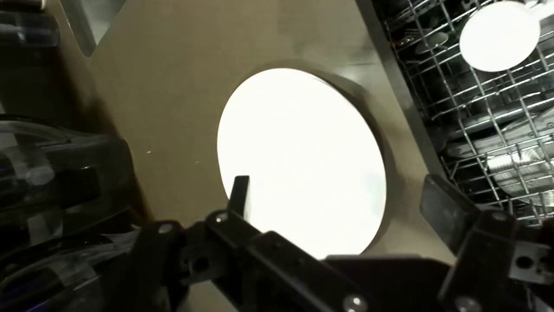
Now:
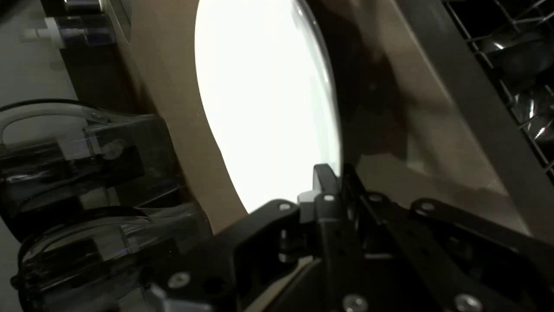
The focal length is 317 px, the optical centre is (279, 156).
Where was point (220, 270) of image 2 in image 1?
on the gripper
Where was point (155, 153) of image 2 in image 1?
[113, 174]
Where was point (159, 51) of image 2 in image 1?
[143, 82]
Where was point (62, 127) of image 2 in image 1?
[15, 145]
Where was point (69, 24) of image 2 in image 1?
[4, 19]
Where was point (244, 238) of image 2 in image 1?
on the gripper
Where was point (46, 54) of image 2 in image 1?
out of view
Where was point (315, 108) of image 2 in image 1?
[352, 189]
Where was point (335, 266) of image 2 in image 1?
on the gripper
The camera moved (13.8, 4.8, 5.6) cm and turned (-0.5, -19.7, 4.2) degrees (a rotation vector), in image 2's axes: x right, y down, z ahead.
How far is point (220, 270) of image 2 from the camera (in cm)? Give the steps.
Same point in image 1: it moves with the camera, so can't triangulate
Depth ≈ 8.9 cm
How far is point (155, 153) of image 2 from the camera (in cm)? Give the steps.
Same point in image 1: (113, 174)
Lens distortion: small
Corrected for the turn = (113, 174) rotated by (0.5, 19.7, -4.2) degrees = (236, 177)
Disparity in x = 236 − 155 = 81 px
Pixels from centre = 236 − 279 = -43 px
Depth = (focal length × move right − pixels from centre × move ahead) ÷ disparity = (317 × 13.8 − (-43) × 5.6) ÷ 81 = (4374.6 − (-240.8)) ÷ 81 = 4615.4 ÷ 81 = 57.0 cm
